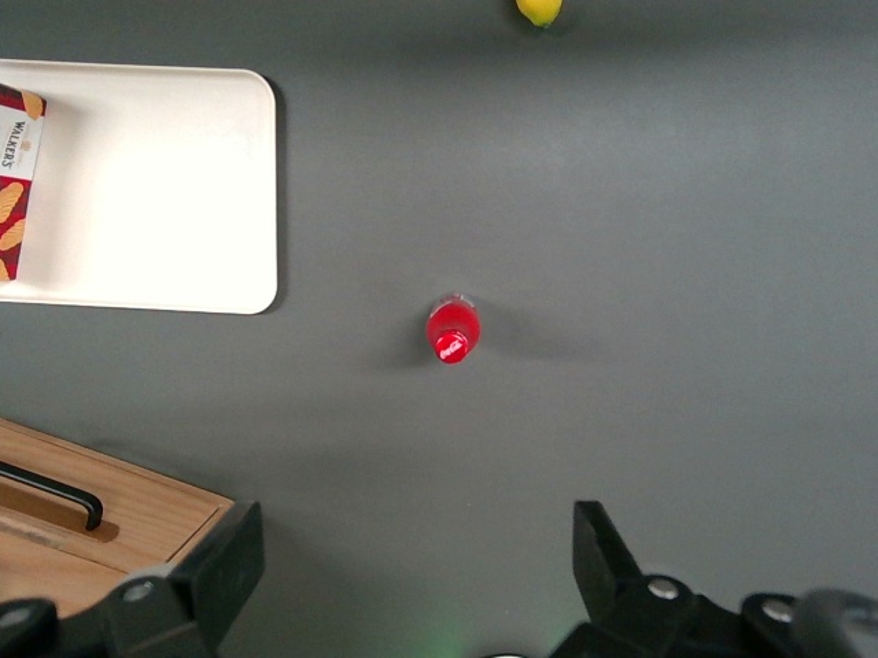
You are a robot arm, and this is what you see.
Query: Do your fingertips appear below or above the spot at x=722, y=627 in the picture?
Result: Above.
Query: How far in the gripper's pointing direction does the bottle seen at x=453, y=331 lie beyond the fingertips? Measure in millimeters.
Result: 326 millimeters.
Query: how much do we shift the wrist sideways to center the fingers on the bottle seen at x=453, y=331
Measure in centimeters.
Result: Right by 1.5 centimeters.
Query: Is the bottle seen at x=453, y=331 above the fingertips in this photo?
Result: Yes.
